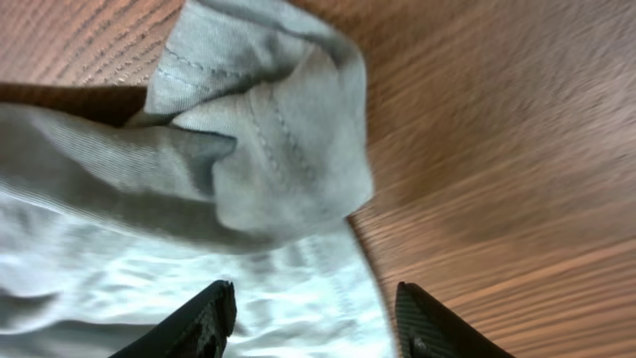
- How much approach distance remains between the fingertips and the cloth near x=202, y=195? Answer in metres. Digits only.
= 0.015
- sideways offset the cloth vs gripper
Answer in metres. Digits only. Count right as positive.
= -0.034
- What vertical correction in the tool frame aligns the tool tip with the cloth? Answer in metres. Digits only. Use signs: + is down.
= -0.025
